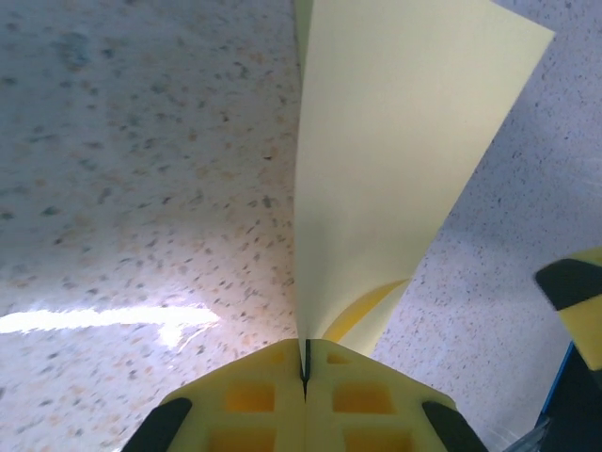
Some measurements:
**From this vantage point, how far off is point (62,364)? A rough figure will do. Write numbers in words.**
Four inches

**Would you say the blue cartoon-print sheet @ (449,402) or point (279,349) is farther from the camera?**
Not in view

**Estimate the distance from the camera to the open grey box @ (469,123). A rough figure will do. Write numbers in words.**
Not in view

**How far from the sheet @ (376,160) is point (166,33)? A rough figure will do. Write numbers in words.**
Four inches

